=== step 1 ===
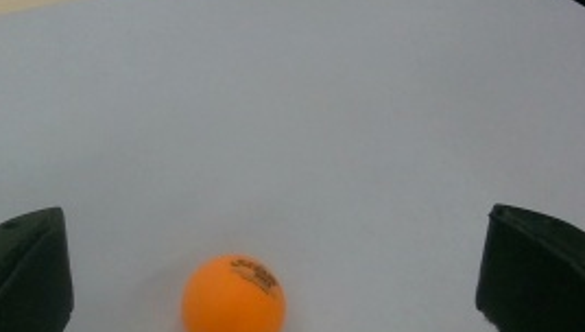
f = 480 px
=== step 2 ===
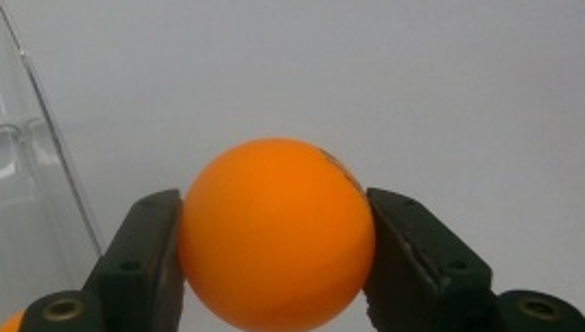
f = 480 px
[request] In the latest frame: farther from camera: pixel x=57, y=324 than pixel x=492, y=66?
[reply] No
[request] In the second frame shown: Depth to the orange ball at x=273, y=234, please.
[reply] Roughly 2.8 in from the viewpoint.
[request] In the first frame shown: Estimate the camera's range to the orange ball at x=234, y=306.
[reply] Approximately 6.4 in.
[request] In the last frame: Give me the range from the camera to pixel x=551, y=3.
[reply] The camera is 18.0 in from pixel x=551, y=3.
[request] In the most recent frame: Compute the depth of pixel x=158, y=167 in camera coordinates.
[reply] Somewhere near 9.2 in.
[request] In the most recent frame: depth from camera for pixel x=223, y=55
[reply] About 11.6 in.
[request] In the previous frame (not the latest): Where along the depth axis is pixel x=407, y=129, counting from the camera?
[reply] Pixel x=407, y=129 sits about 12.2 in away.
